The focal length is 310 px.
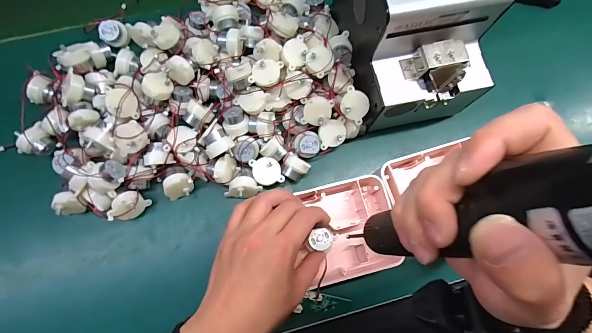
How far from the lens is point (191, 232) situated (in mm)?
363

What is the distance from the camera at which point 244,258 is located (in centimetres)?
26.3

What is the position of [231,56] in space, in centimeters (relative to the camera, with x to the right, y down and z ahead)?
(-7.8, -13.3, 37.8)

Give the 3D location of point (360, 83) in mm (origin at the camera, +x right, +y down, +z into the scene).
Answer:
(76, -98, 369)

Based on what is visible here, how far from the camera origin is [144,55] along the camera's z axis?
0.385 metres

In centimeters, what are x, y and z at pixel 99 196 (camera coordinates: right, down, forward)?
(-21.4, 3.3, 33.9)

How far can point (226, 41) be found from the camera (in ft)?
1.212

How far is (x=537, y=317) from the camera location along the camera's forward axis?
0.605 ft

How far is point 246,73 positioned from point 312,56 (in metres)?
0.077

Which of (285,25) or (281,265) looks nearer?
(281,265)

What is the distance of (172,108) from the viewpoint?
371mm

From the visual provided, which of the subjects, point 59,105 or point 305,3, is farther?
point 305,3

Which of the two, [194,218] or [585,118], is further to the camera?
[585,118]

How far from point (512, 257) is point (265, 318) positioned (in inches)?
7.58

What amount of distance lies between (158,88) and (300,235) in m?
0.226

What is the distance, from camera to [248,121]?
0.372 m

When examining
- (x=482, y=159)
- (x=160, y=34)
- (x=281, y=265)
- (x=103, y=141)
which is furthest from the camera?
(x=160, y=34)

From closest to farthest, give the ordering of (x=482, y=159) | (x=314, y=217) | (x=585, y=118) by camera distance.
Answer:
(x=482, y=159) → (x=314, y=217) → (x=585, y=118)

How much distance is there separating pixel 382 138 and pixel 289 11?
0.650ft

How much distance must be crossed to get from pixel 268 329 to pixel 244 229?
8.3 centimetres

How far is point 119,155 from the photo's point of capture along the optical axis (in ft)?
1.126

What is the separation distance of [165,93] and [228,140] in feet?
0.293

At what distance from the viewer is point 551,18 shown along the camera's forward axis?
1.470 ft
